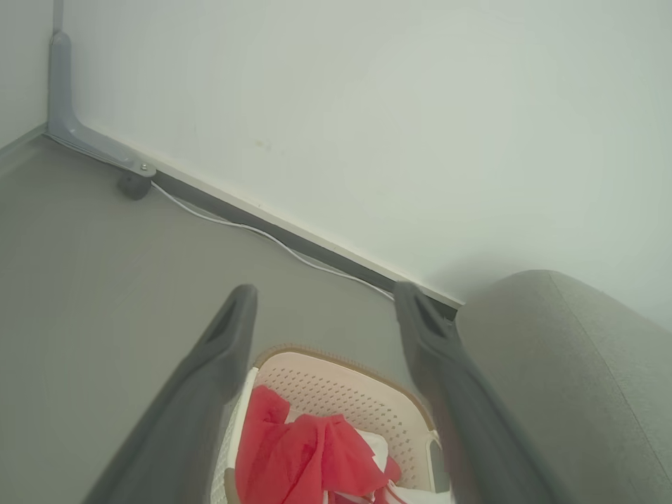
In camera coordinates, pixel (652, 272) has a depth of 84.2 cm.
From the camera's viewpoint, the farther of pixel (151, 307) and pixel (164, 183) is pixel (164, 183).
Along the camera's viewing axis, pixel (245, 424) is 45.6 cm out.
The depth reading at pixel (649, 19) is 51.8 cm.
